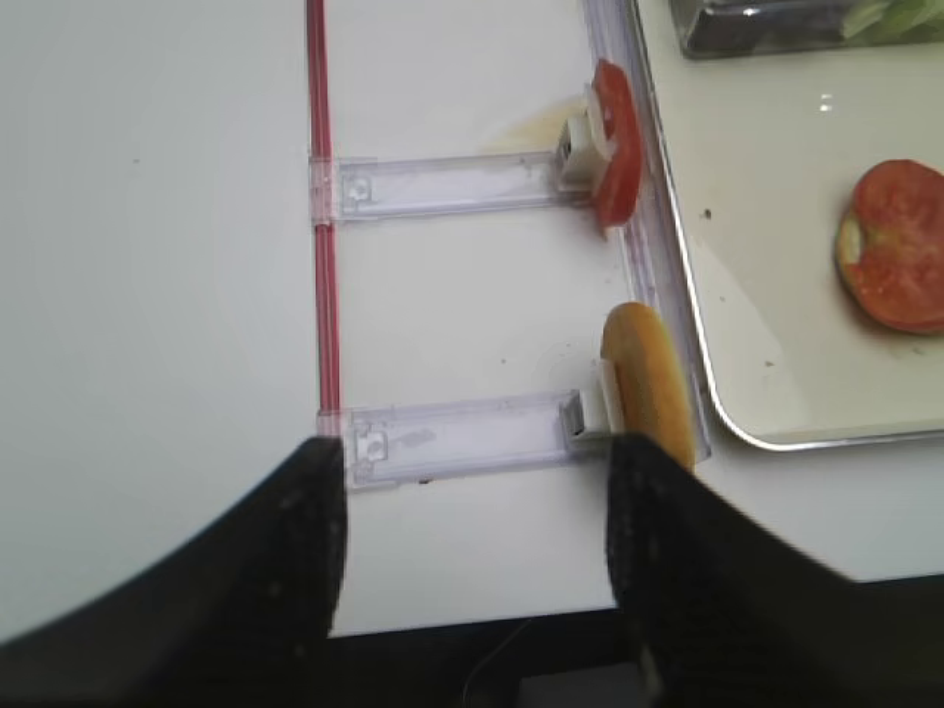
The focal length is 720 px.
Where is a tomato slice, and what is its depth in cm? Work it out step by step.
Location: (890, 251)
Opposite edges: (890, 161), (890, 326)
Apparent size = 326 − 161 = 165 px
Physical size ≈ 9.0 cm
Distance = focal length × physical size ÷ apparent size = 720 × 9.0 ÷ 165 = 39.3 cm
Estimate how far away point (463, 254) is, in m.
0.39
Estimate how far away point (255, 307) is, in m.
0.37
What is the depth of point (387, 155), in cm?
40.5
